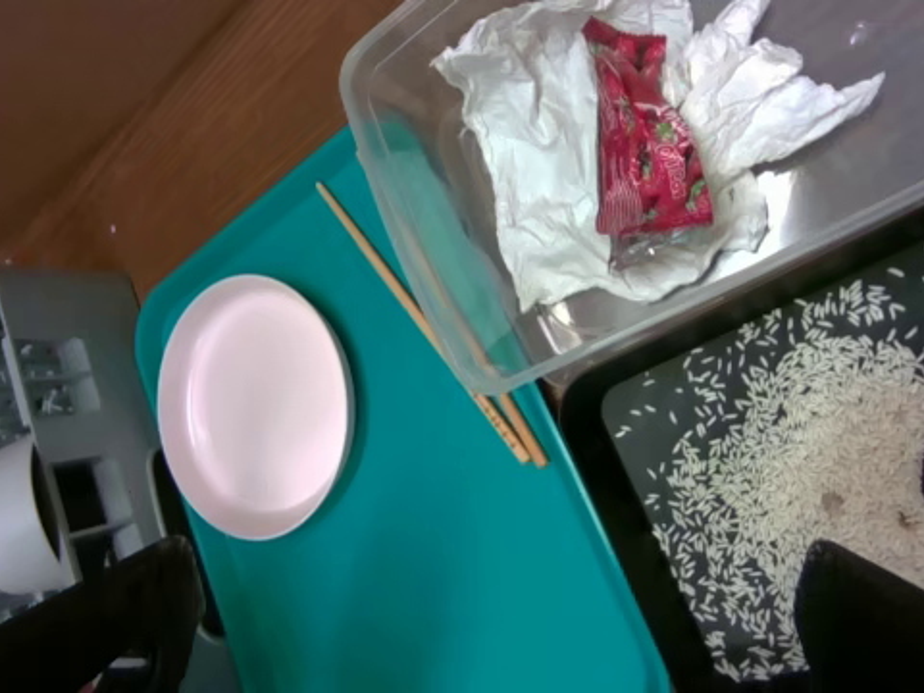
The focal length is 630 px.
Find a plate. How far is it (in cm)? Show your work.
Location: (255, 378)
Opposite edges: (254, 276), (254, 539)
Span in pixels = 539 − 276 = 263 px
True span ≈ 19.0 cm
Distance from the camera = focal length × true span ÷ span in pixels = 630 × 19.0 ÷ 263 = 45.5 cm
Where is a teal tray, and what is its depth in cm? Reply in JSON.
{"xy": [443, 586], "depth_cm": 39.0}
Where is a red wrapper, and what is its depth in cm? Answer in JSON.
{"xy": [651, 181], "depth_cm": 28.9}
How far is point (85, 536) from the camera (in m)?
0.415
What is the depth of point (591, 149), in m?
0.331
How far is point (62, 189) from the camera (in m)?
0.576
